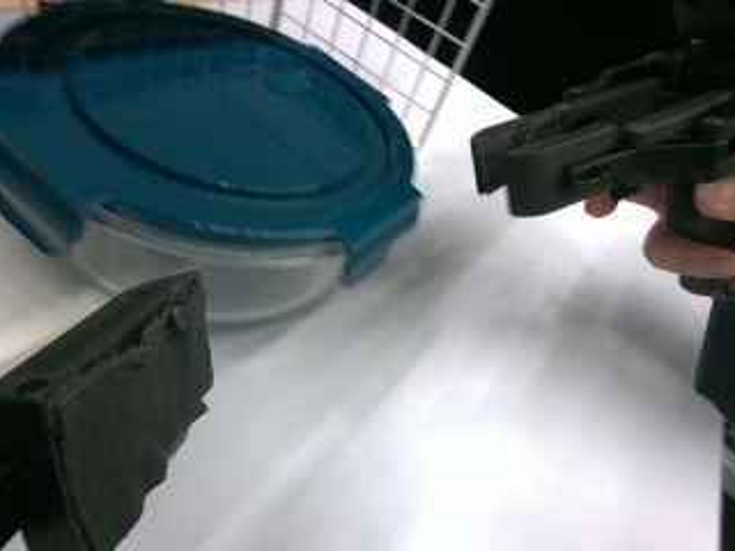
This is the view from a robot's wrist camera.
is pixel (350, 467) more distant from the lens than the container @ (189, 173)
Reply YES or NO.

YES.

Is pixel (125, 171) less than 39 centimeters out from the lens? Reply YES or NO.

YES.

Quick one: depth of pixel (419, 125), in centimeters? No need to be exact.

42 centimeters.

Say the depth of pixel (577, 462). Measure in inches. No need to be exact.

9 inches.

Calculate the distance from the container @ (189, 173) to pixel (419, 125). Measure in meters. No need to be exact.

0.29 meters.

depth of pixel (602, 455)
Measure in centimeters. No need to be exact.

24 centimeters.

